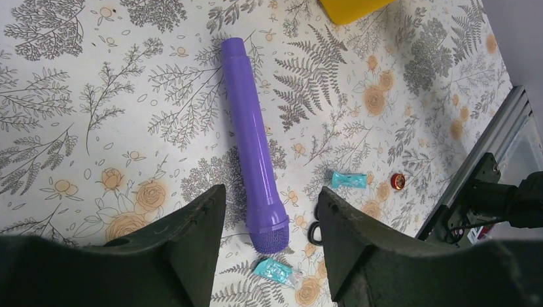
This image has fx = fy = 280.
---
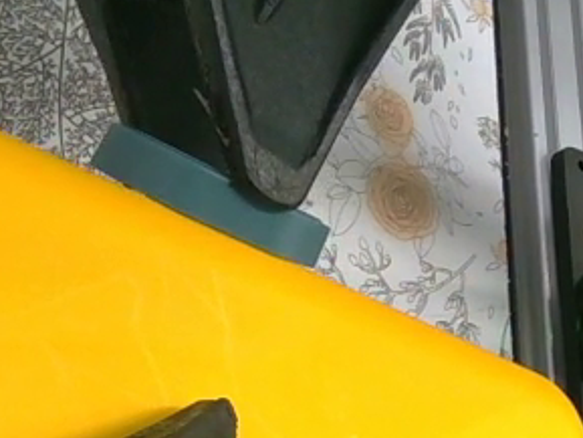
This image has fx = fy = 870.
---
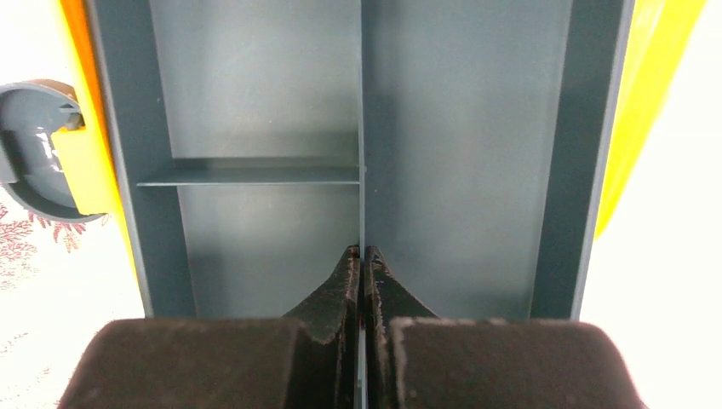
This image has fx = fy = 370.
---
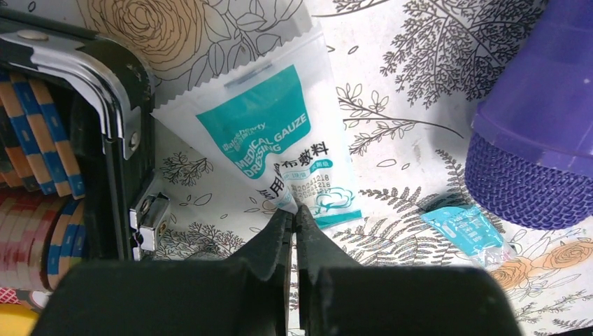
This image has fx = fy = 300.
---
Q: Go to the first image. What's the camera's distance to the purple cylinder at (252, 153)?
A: 29.9 centimetres.
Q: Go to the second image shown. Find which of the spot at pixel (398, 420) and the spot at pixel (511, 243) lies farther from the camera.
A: The spot at pixel (511, 243).
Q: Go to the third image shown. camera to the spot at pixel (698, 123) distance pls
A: 26.7 centimetres.
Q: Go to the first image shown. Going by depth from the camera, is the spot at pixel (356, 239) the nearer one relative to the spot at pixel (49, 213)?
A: Yes.
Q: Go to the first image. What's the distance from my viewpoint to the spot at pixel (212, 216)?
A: 11.7 centimetres.
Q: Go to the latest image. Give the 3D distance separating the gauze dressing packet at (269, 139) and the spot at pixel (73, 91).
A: 5.7 centimetres.
